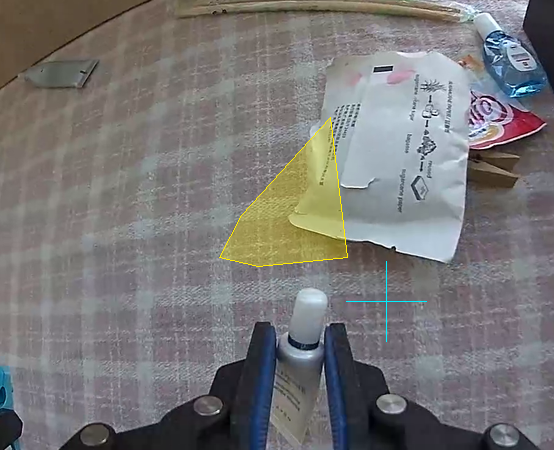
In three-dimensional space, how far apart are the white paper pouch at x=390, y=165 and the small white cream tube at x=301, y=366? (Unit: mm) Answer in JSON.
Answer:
{"value_mm": 97}
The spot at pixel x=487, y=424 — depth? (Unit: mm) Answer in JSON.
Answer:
{"value_mm": 135}
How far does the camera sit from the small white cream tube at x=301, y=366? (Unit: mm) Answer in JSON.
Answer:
{"value_mm": 113}
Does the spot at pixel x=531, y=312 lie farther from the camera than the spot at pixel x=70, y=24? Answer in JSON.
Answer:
{"value": false}
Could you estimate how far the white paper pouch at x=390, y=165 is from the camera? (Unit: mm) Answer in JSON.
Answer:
{"value_mm": 161}
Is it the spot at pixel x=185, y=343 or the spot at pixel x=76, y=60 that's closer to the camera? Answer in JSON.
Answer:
{"value": "spot at pixel x=185, y=343"}
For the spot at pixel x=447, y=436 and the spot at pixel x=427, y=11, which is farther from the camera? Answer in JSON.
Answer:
{"value": "spot at pixel x=427, y=11"}
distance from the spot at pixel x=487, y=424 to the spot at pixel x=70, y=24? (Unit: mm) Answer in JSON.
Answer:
{"value_mm": 464}
